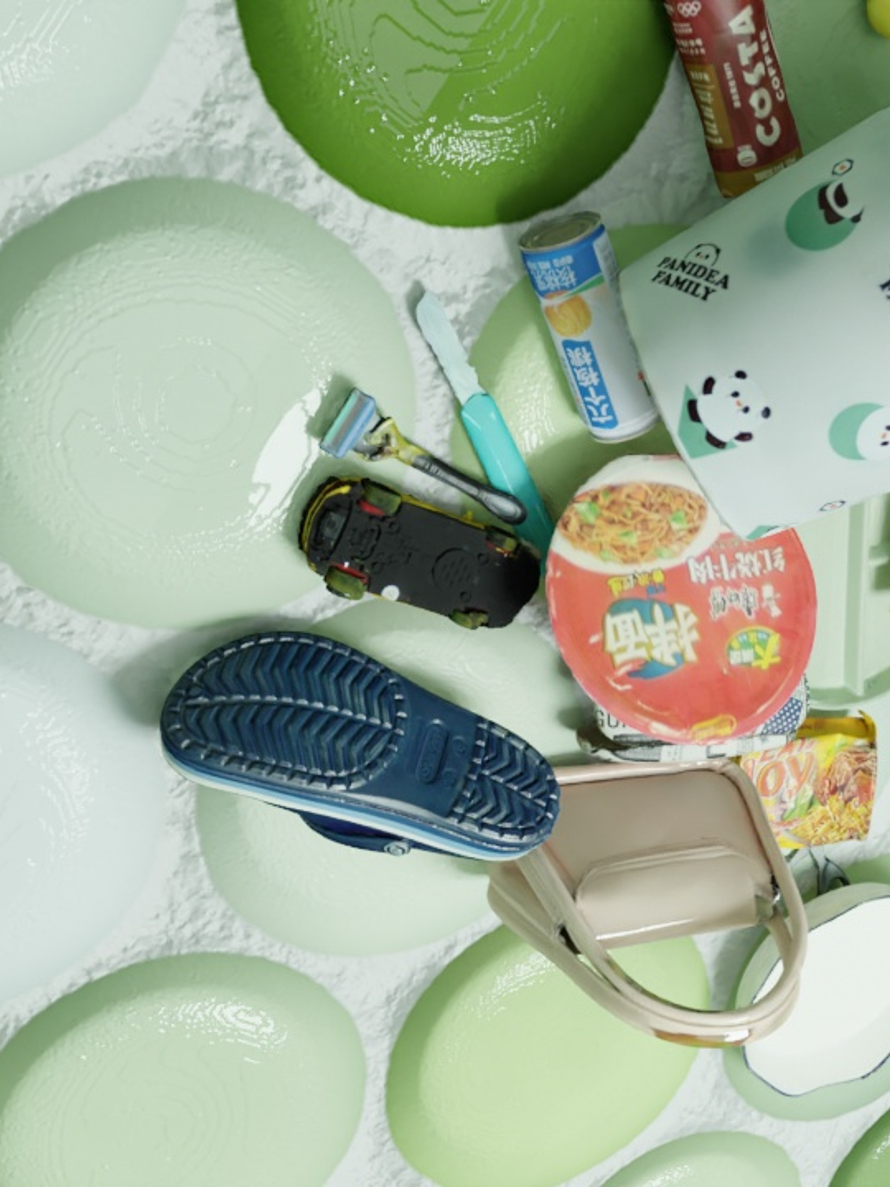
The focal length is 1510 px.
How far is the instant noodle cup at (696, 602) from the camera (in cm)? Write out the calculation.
Edges: (676, 456), (676, 748)
Physical size: about 19.1 cm
Apparent size = 748 - 456 = 292 px
Depth = focal length * physical size / apparent size = 1510 * 19.1 / 292 = 98.8 cm
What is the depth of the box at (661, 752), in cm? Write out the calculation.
Edges: (582, 744), (807, 712)
Physical size: about 15.9 cm
Apparent size = sqrt((807 - 582)^2 + (744 - 712)^2) = 227 px
Depth = focal length * physical size / apparent size = 1510 * 15.9 / 227 = 105.8 cm
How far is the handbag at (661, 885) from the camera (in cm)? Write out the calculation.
Edges: (487, 899), (803, 899)
Physical size: about 21.0 cm
Apparent size = 803 - 487 = 316 px
Depth = focal length * physical size / apparent size = 1510 * 21.0 / 316 = 100.3 cm
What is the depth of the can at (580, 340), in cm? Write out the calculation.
Edges: (555, 216), (629, 440)
Physical size: about 14.5 cm
Apparent size = sqrt((629 - 555)^2 + (440 - 216)^2) = 236 px
Depth = focal length * physical size / apparent size = 1510 * 14.5 / 236 = 92.8 cm
